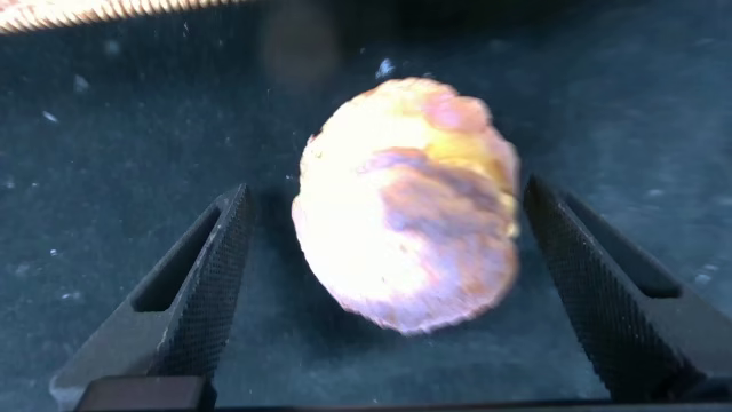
The picture puts the spot at pixel x=348, y=285 at a depth of 0.083 metres.
Of the two, the spot at pixel x=706, y=387 and the spot at pixel x=708, y=201, the one nearest the camera is the spot at pixel x=706, y=387.
The distance between the camera and the spot at pixel x=498, y=68 comes out to 0.132 metres.
Between the spot at pixel x=590, y=131 and the spot at pixel x=77, y=369, the nearer to the camera turns out to be the spot at pixel x=77, y=369.
The Euclidean distance from the spot at pixel x=348, y=285 to the spot at pixel x=33, y=25 measures 0.128 metres.
The distance between the lens and the spot at pixel x=33, y=25 is 0.115 metres.
